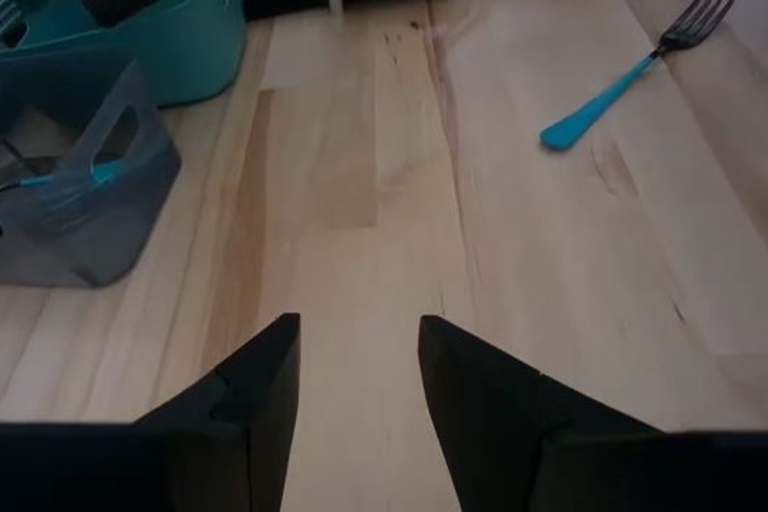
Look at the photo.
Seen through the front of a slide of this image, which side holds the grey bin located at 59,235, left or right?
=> left
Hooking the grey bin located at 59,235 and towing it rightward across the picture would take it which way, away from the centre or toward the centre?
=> toward the centre
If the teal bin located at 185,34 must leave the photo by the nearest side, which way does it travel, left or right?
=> left
